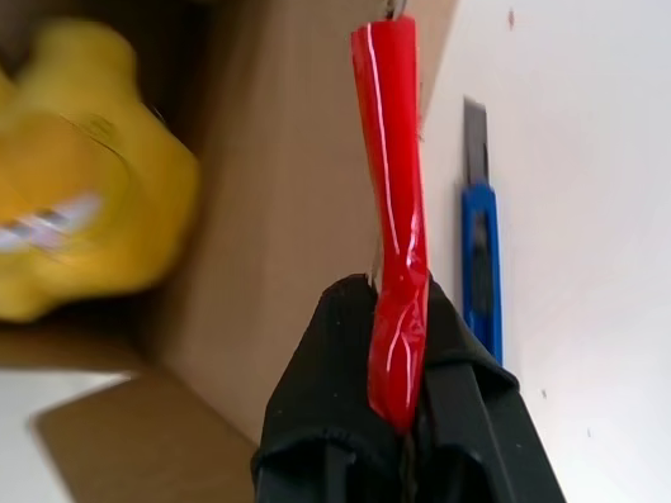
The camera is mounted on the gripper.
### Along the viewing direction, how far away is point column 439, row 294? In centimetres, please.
7.8 cm.

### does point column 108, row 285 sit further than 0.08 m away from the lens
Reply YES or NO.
YES.

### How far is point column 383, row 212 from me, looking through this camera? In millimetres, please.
63 mm.

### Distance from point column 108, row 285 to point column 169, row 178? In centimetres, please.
4.1 cm.

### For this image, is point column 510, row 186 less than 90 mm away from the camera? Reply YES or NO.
NO.

